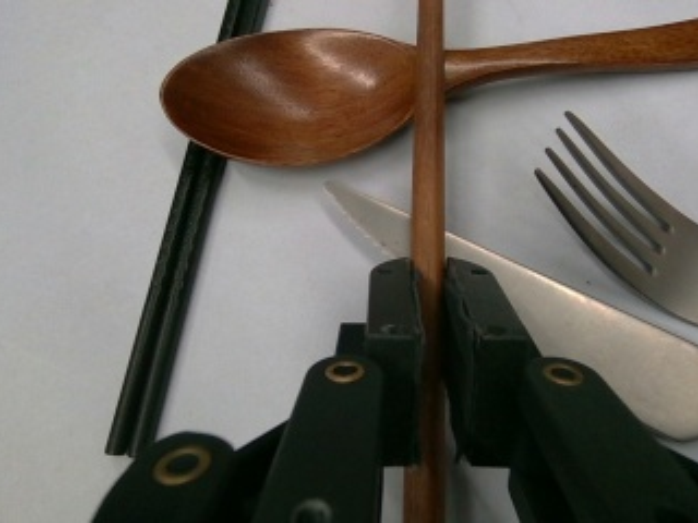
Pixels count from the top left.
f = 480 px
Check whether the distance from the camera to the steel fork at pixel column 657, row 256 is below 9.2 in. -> Yep
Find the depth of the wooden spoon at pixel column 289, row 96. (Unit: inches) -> ~4.8 in
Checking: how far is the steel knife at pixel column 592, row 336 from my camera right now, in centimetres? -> ~10.0 cm
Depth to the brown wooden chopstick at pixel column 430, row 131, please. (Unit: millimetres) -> ~100 mm
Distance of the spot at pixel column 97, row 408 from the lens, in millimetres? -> ~115 mm
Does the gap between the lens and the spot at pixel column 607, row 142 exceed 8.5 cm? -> Yep
